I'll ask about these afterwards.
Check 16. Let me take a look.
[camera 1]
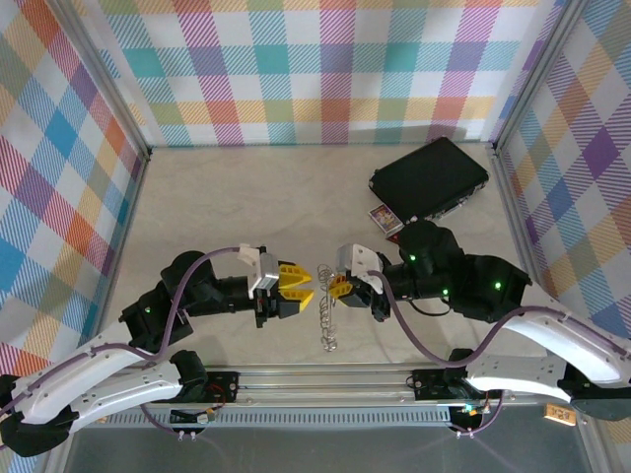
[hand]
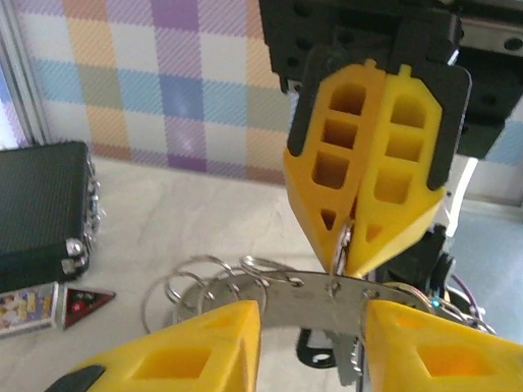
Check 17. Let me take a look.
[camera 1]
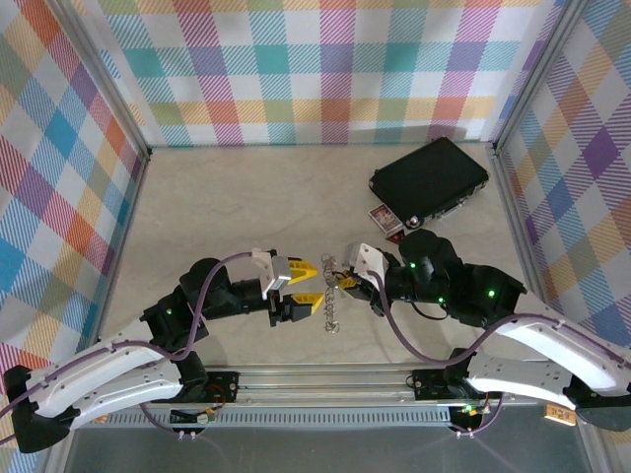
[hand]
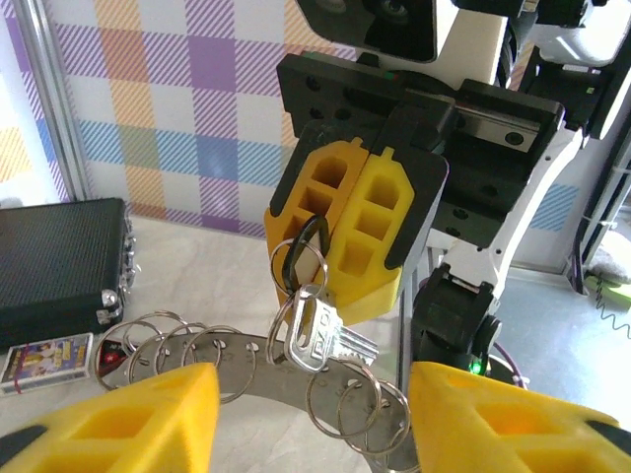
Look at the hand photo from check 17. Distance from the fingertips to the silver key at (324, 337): 2.9 centimeters.
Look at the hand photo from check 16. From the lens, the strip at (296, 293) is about 12.4 centimeters away.
